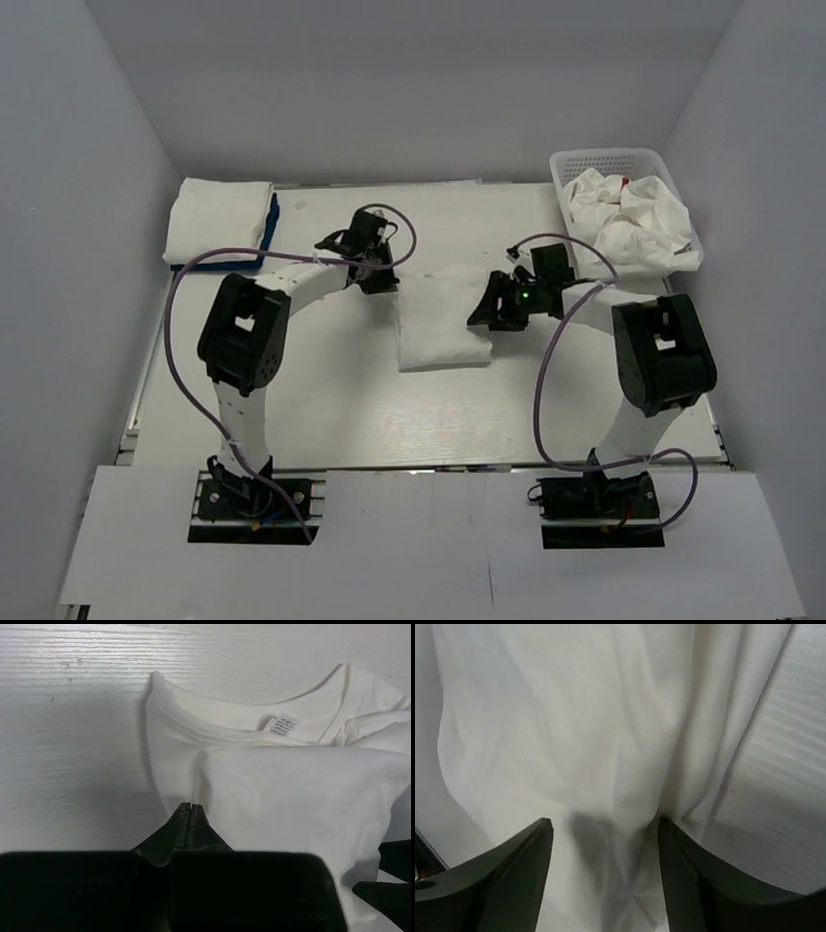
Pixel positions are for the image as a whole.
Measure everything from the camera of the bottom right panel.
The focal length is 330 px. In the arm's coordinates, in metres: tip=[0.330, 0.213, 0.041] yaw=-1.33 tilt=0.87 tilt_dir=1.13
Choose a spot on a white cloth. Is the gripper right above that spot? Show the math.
White cloth: pixel (602, 716)
Spot straight below the gripper: (604, 825)
Offset right in the picture ≈ 0.004 m
Offset up in the picture ≈ 0.050 m
Picture right, in the arm's axes = (cos(yaw), sin(yaw)) = (cos(-1.33), sin(-1.33)) = (0.238, -0.971)
Picture up, in the arm's axes = (-sin(yaw), cos(yaw)) = (0.971, 0.238)
Move = offset right · picture right + offset up · picture up = 0.004 · (0.238, -0.971) + 0.050 · (0.971, 0.238) = (0.050, 0.008) m
New position = tip + move = (0.330, 0.213) + (0.050, 0.008) = (0.380, 0.221) m
Distance to move = √(0.050² + 0.008²) = 0.051 m
Lined up (within 0.02 m)? 0.051 ≥ 0.02, so no
